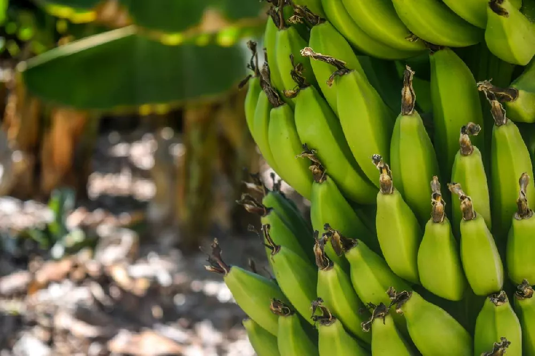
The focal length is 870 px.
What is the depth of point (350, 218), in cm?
69.9
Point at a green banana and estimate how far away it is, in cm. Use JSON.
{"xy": [412, 154], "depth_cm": 66.1}
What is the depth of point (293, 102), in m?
0.716
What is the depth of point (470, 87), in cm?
67.6
